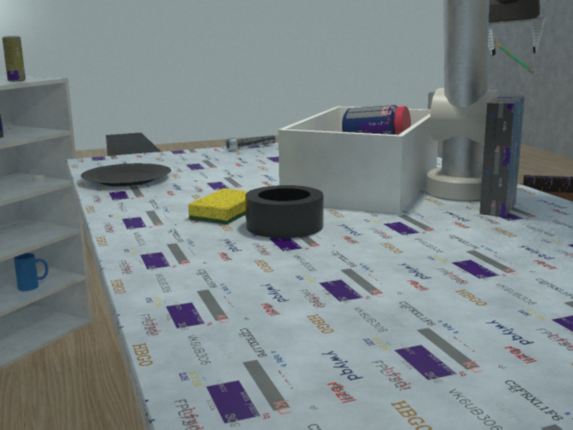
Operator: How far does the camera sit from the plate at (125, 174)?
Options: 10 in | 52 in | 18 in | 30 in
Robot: 52 in
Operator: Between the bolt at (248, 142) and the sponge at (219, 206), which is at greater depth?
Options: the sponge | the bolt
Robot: the bolt
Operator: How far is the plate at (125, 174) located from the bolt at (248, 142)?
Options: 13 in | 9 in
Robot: 13 in
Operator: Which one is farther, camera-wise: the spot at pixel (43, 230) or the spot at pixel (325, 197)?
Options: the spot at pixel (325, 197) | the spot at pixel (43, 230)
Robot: the spot at pixel (43, 230)
